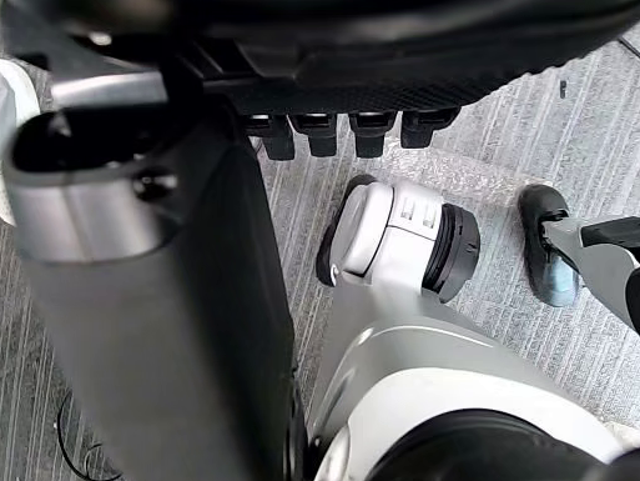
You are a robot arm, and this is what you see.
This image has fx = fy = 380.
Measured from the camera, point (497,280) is 63.2 cm away.
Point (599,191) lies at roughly 58.5 cm from the camera.
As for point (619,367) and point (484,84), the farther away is point (619,367).
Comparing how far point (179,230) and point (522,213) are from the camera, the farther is point (522,213).
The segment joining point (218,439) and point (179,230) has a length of 4.0 cm.
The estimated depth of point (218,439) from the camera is 6.8 cm.
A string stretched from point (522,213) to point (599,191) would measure 12.4 cm.
